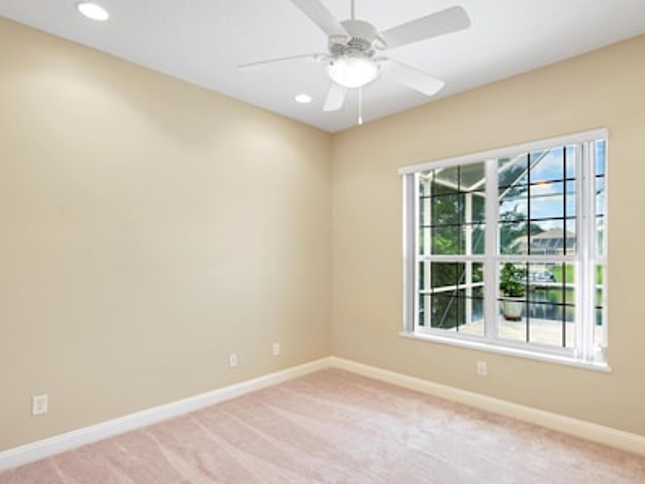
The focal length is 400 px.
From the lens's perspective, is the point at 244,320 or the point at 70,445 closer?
the point at 70,445

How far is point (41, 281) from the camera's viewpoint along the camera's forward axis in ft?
9.01

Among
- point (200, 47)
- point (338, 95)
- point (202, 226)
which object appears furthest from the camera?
point (202, 226)

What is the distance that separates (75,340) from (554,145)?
371cm

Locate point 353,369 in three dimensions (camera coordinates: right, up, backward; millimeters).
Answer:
(353, -1378, -4357)

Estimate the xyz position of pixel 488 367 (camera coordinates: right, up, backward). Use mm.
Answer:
(1399, -1053, -3291)

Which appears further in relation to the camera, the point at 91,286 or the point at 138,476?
the point at 91,286

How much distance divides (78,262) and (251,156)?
5.60 ft

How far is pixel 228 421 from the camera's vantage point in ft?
10.5

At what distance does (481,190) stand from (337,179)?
167 cm

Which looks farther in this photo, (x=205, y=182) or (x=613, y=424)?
(x=205, y=182)

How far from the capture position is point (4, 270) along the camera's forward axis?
8.57ft

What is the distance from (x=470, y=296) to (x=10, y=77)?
12.5 feet

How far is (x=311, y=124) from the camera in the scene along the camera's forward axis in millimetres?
4422

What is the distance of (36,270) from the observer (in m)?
2.73

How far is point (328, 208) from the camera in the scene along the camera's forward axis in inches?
183

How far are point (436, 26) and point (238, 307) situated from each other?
2.89 metres

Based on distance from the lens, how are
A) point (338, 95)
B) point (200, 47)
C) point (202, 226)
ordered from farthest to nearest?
1. point (202, 226)
2. point (200, 47)
3. point (338, 95)

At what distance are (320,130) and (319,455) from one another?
3290 millimetres

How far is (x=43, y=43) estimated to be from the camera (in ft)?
9.02

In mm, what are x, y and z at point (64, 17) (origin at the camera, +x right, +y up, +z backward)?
(-1567, 1379, -2575)

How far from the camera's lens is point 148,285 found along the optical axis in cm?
324

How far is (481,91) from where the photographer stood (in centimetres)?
335
